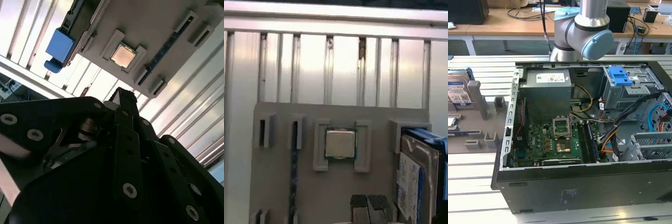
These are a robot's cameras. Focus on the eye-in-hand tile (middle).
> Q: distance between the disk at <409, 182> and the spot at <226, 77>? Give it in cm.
24.3cm.
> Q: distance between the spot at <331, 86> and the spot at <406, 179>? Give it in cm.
14.1cm.
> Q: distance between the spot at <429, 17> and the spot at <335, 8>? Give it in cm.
11.6cm.
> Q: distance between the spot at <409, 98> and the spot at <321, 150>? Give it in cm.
12.3cm.
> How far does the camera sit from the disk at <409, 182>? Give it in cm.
28.9cm.
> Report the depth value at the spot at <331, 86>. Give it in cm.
37.1cm.
